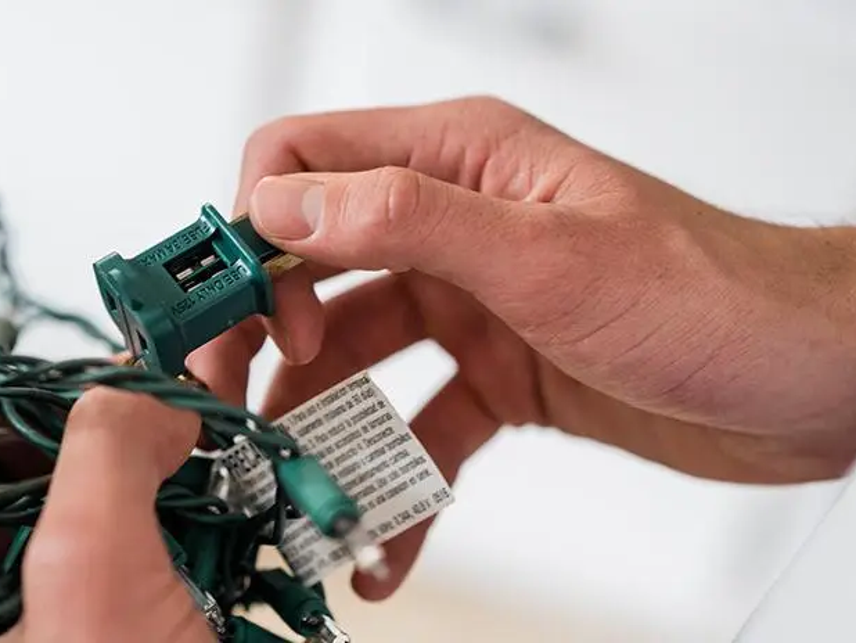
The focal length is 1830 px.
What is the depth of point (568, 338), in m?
0.431
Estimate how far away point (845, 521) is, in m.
0.332
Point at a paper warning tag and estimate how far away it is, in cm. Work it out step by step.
Position in the image: (352, 464)
Edge pixels: (238, 500), (424, 451)
Span in the image = √((424 - 238)² + (500 - 451)²) = 192 px
Physical span ≈ 4.2 cm
Distance = focal length · physical span / span in the image = 1830 · 4.2 / 192 = 40.0 cm
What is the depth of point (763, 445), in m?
0.490
